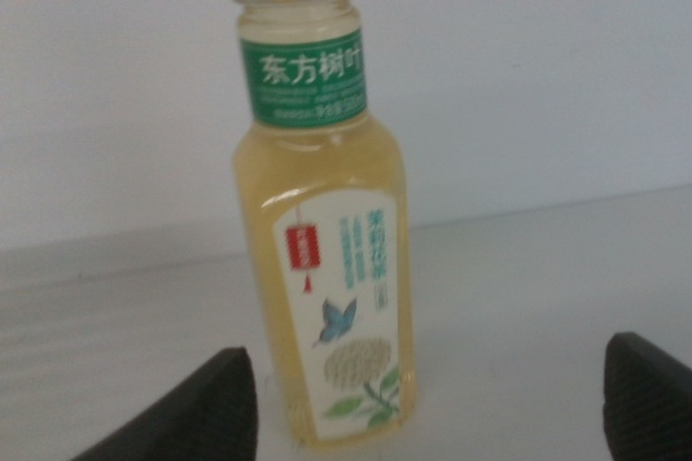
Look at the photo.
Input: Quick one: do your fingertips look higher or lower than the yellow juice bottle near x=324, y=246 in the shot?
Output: lower
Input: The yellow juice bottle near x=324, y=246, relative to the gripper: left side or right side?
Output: left
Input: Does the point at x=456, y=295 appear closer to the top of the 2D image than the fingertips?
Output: yes
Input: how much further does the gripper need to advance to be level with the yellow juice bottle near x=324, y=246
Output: approximately 9.0 centimeters
